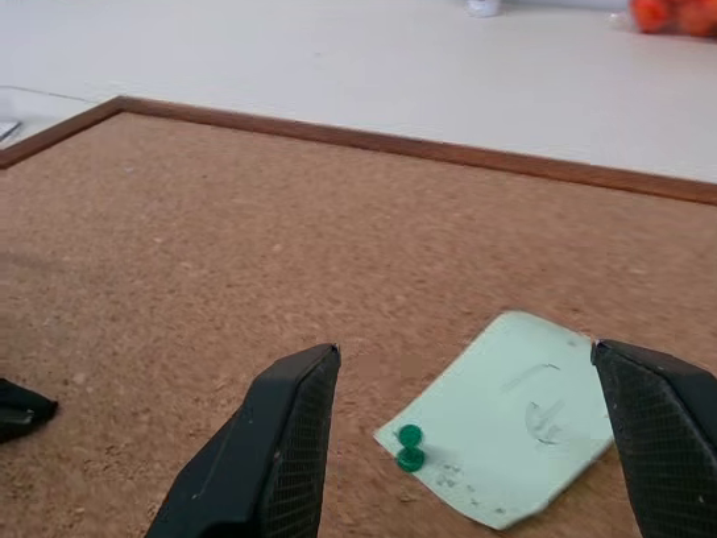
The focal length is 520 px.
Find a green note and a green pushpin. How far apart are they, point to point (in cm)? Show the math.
Green note: at (516, 417), depth: about 14.7 cm
Green pushpin: at (410, 447), depth: about 13.8 cm
Difference across the image: about 3.0 cm
Depth difference = 14.7 - 13.8 = 0.9 cm
Distance = sqrt(difference across the image^2 + depth difference^2) = sqrt(3.0^2 + 0.9^2) = 3.1 cm
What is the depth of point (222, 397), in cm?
15.5
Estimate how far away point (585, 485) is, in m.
0.132
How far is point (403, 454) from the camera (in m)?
0.138
